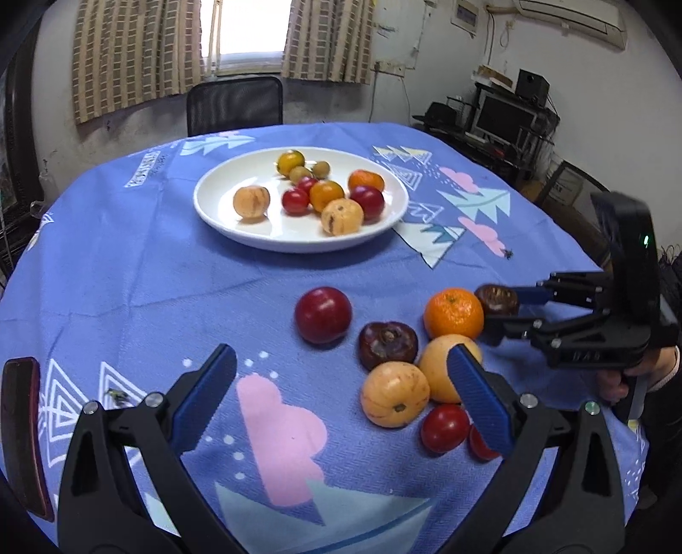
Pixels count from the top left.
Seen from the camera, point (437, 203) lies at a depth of 36.7 cm.
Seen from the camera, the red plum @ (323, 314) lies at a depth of 16.7 cm.
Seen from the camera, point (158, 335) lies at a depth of 16.2 cm.
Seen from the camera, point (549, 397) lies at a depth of 15.2 cm.
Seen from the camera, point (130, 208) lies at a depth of 27.4 cm.
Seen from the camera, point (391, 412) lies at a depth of 12.5 cm.
